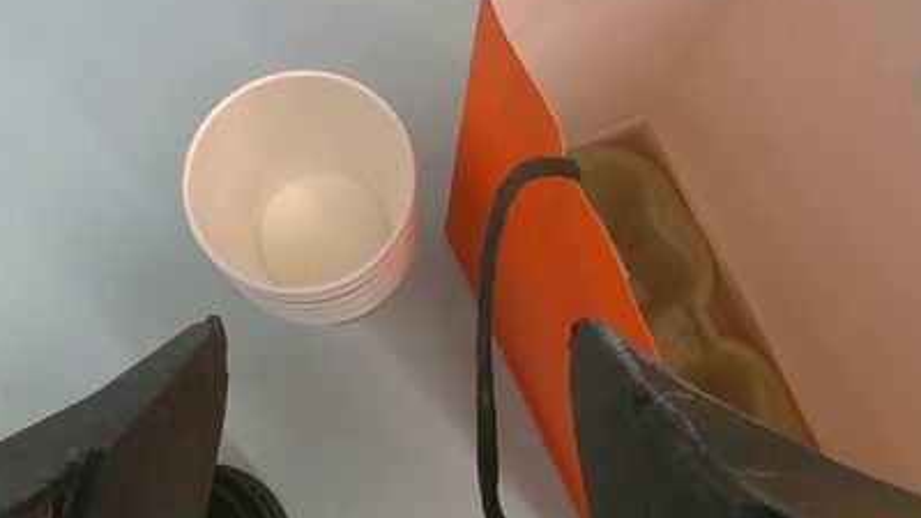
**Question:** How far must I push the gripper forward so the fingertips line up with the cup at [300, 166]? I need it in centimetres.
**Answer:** About 20.9 cm.

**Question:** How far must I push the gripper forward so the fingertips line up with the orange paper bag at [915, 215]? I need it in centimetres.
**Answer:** About 11.8 cm.

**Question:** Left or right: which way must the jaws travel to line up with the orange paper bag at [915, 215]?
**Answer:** Going by the photo, right.

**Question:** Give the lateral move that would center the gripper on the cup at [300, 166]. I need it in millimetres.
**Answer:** It comes to 46 mm left.

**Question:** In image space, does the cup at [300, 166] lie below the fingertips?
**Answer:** No.

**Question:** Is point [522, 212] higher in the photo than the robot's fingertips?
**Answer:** Yes.

